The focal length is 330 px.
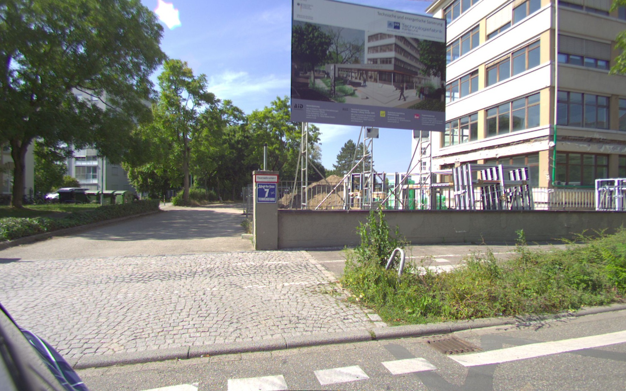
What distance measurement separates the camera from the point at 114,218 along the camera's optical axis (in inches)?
622

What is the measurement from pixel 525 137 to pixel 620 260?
21.7 metres

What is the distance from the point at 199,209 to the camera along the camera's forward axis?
99.6 feet

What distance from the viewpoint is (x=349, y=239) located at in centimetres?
885

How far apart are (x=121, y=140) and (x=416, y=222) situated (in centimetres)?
1600

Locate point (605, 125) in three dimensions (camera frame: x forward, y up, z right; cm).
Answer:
(2345, 483, 2144)

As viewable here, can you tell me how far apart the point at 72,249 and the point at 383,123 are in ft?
29.3

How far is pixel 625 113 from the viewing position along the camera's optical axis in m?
25.4

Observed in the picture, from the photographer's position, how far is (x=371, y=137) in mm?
9632

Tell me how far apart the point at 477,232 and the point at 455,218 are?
0.88 meters

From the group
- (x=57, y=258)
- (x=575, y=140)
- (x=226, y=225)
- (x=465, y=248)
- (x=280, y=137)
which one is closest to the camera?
(x=57, y=258)

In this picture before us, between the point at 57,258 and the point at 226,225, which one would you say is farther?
the point at 226,225

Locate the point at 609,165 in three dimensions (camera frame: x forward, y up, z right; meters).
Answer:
(23.51, 2.02, 21.76)

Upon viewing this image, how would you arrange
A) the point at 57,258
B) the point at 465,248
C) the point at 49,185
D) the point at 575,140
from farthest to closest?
1. the point at 49,185
2. the point at 575,140
3. the point at 465,248
4. the point at 57,258

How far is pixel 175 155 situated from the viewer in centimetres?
3261

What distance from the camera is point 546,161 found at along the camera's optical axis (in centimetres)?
2212

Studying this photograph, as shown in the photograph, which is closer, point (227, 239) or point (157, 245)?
point (157, 245)

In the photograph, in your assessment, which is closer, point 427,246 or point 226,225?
point 427,246

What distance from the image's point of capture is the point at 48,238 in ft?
31.2

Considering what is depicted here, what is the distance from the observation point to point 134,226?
13787mm

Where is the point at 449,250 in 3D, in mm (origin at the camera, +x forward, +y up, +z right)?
(8316, -1400, 3619)

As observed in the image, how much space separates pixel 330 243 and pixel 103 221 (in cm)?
1123

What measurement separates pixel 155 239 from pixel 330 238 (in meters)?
5.37
